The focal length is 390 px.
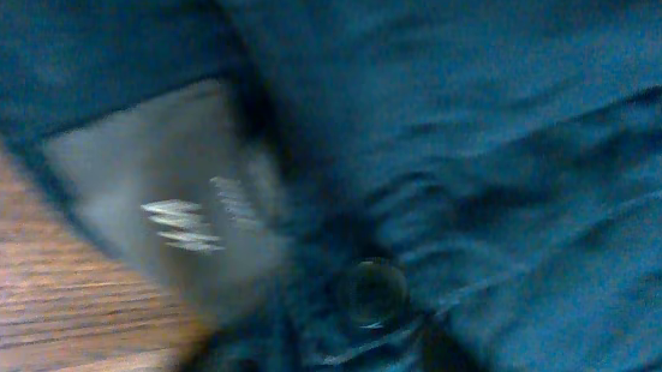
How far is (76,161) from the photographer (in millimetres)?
80

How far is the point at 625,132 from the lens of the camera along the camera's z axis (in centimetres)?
15.7

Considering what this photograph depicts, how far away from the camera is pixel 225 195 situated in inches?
3.81

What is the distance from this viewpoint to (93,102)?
8.0 cm

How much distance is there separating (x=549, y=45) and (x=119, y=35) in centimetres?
12.6

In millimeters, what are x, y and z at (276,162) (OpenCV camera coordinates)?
(-14, -6, 102)

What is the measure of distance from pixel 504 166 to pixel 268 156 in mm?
86

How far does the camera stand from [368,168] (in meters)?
0.115

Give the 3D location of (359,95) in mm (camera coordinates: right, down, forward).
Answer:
(8, -25, 106)

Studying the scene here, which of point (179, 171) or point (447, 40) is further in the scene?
point (447, 40)

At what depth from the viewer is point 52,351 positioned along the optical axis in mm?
84

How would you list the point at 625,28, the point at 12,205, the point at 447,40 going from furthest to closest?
the point at 625,28 > the point at 447,40 > the point at 12,205

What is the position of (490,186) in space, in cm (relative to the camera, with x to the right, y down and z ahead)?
(5.7, 0.0, 13.8)

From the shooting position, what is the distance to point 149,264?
91 millimetres

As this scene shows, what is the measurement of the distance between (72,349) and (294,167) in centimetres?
6.6

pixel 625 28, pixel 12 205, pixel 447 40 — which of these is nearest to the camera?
pixel 12 205

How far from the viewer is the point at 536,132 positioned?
139mm

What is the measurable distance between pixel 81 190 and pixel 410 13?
0.300 feet

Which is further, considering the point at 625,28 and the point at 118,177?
the point at 625,28

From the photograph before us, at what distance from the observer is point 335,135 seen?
107 millimetres

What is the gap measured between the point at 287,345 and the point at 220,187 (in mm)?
50

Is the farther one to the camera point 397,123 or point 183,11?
point 397,123
